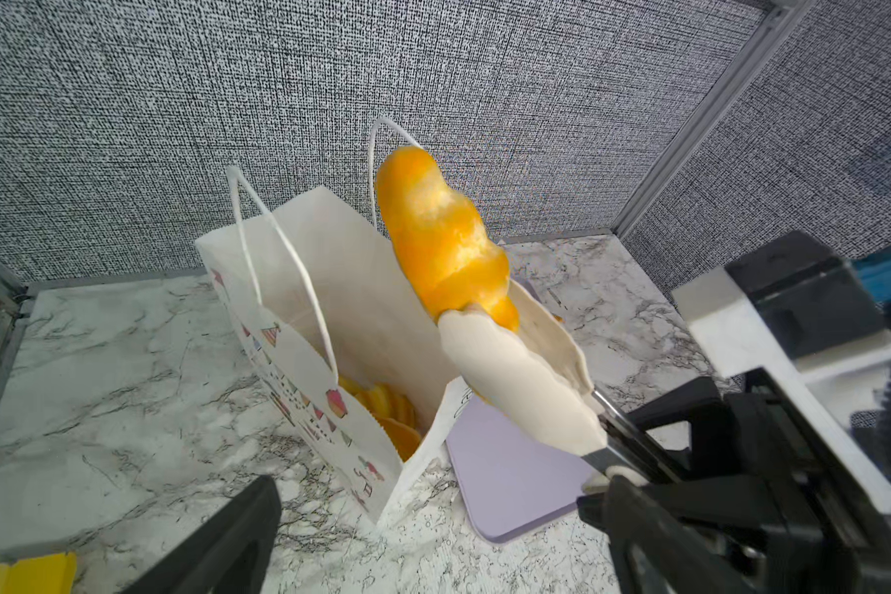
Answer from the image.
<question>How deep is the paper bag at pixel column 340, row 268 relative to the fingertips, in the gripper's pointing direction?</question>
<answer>28.1cm.</answer>
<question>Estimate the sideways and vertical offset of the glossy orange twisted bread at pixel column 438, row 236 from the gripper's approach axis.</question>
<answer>Right: 0.2cm, up: 4.8cm.</answer>
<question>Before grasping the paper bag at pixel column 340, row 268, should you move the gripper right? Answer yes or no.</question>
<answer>No.</answer>
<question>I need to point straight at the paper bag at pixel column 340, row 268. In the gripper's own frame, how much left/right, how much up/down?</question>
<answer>Left: 10.3cm, down: 4.2cm.</answer>
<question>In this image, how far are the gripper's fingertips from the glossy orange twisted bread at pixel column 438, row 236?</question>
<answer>9.1cm.</answer>
